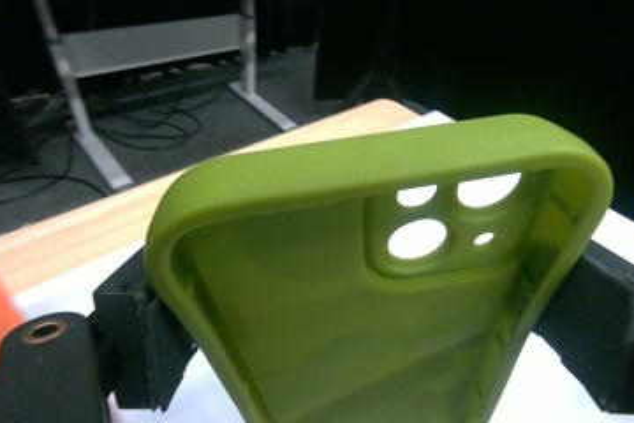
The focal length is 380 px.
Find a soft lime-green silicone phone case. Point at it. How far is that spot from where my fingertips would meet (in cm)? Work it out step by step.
Where the fingertips would meet: at (363, 236), depth ≈ 11.4 cm
Soft lime-green silicone phone case: at (351, 333), depth ≈ 9.2 cm
Ahead = object depth − fingertip depth = 9.2 − 11.4 = -2.2 cm
Right of the fingertips ≈ -0.5 cm
Down from the fingertips ≈ 2.2 cm
Total distance = √(ahead² + right² + down²) = √((-2.2)² + (-0.5)² + 2.2²) = 3.2 cm
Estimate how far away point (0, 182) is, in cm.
128.2
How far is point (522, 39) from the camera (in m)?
0.99
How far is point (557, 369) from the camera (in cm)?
31.3
